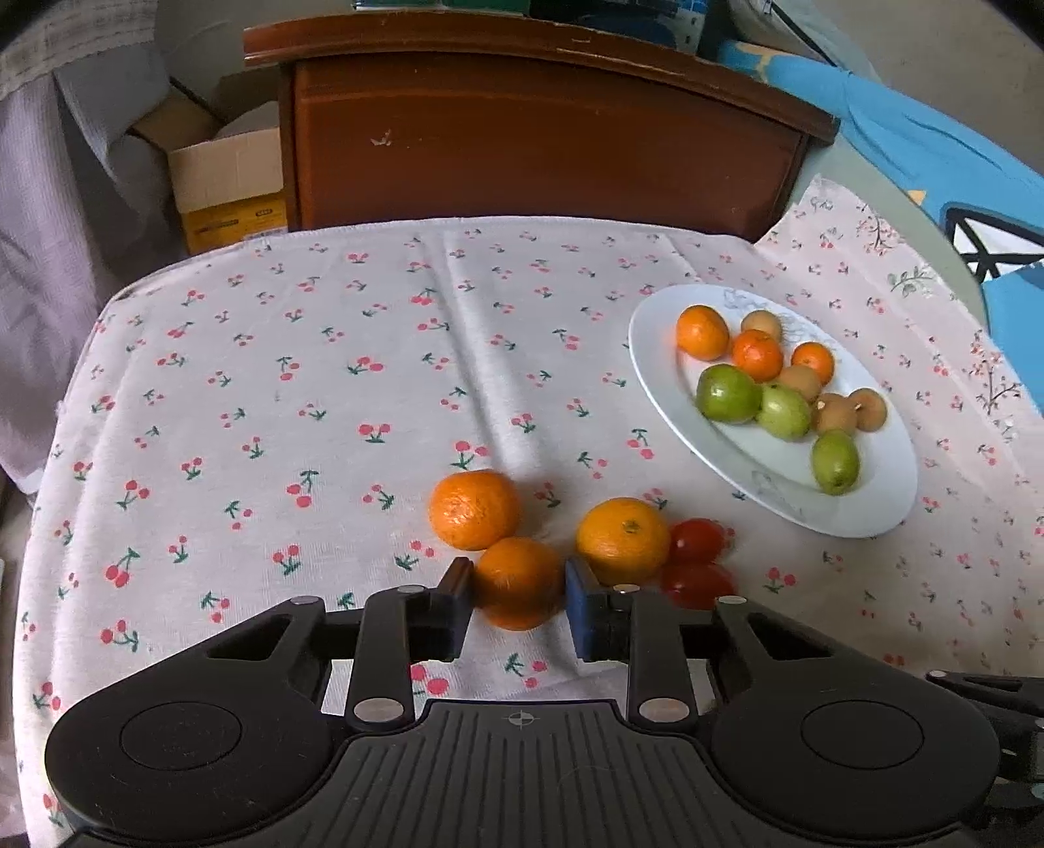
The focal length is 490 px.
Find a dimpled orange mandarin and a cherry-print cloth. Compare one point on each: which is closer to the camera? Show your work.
Dimpled orange mandarin: at (519, 582), depth ≈ 13.6 cm
Cherry-print cloth: at (261, 392), depth ≈ 20.9 cm
Comparison: 13.6 < 20.9
Answer: dimpled orange mandarin
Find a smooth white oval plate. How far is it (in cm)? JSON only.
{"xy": [868, 509], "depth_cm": 20.4}
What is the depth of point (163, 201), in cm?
33.5
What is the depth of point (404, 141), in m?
0.282
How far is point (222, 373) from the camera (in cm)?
21.3
